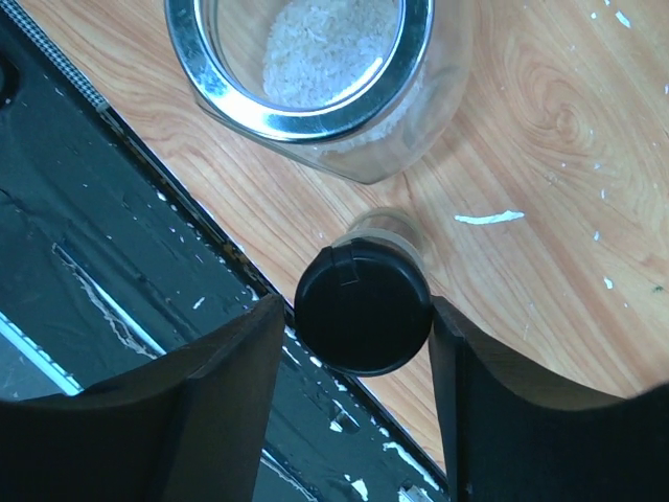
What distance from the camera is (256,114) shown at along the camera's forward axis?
11.9cm

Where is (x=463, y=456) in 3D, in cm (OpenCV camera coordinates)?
(2.6, 4.1, 8.8)

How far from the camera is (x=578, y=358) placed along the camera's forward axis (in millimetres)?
231

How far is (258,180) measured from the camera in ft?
0.758

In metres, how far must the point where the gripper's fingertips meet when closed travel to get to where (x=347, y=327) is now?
0.021

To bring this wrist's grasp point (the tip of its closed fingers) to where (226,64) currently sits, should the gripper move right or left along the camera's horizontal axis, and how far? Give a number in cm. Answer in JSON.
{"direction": "left", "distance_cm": 3.6}

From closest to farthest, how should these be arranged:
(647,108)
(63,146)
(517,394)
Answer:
1. (517,394)
2. (647,108)
3. (63,146)

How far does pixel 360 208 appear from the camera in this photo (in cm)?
22.8

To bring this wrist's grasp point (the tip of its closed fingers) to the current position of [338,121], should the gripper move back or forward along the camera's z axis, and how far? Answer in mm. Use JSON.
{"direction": "back", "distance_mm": 33}

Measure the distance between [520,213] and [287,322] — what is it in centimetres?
13.4

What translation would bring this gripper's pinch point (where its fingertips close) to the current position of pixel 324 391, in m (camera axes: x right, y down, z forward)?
(-0.012, 0.061, 0.107)

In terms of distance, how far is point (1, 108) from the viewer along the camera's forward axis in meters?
0.238

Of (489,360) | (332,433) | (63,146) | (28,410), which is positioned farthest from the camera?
(332,433)

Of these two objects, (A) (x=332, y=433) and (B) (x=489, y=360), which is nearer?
(B) (x=489, y=360)

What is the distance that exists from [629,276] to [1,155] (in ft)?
1.078

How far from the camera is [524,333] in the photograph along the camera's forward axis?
0.232 metres

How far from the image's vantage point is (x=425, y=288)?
0.127m

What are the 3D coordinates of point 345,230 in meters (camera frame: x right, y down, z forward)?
(0.006, -0.010, 0.232)

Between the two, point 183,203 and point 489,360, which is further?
point 183,203

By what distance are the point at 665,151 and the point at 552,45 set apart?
0.075 metres

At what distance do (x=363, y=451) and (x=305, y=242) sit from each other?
129 mm

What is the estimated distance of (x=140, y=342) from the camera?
259mm

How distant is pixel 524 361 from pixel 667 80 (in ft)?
0.611

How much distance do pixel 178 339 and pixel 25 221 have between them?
10.0 centimetres

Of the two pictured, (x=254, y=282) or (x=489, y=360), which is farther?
(x=254, y=282)

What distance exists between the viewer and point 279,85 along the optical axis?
208mm

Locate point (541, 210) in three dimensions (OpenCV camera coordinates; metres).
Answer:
(0.104, -0.020, 0.216)
